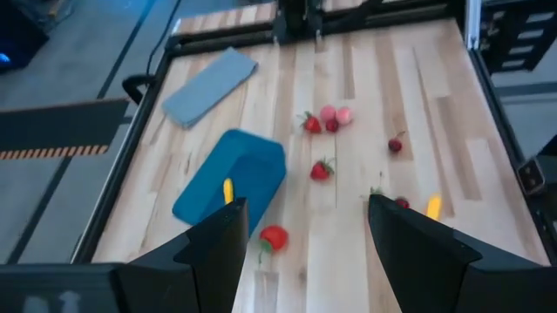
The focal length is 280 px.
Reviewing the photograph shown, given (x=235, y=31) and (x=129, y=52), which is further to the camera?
(x=129, y=52)

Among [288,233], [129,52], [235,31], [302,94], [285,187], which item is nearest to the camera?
[288,233]

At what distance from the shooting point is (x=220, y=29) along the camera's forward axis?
0.795 m

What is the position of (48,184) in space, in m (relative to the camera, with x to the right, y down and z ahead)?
(-1.522, 0.185, 1.857)

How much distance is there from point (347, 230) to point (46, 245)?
1887 millimetres

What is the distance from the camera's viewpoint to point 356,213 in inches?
17.96

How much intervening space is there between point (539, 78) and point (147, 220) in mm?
1903

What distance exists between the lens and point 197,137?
24.54 inches

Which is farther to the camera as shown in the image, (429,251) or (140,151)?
(140,151)

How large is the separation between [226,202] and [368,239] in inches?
9.77

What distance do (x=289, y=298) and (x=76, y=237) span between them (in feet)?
5.471

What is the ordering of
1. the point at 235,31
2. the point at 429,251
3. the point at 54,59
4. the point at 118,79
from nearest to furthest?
1. the point at 429,251
2. the point at 235,31
3. the point at 118,79
4. the point at 54,59

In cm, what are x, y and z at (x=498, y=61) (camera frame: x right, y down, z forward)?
(55.9, -24.2, 70.8)

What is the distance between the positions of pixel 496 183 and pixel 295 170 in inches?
12.66

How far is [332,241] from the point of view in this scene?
1.447 ft

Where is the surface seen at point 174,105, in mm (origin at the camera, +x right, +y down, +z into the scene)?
(-248, -123, 676)

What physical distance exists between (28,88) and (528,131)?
3696 millimetres

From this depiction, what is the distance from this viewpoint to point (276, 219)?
1.582 feet

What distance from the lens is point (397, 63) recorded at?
1.980ft

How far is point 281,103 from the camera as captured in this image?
24.36 inches

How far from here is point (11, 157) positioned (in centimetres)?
209.1

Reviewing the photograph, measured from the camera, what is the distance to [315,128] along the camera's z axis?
54.5cm

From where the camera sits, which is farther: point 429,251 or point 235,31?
point 235,31
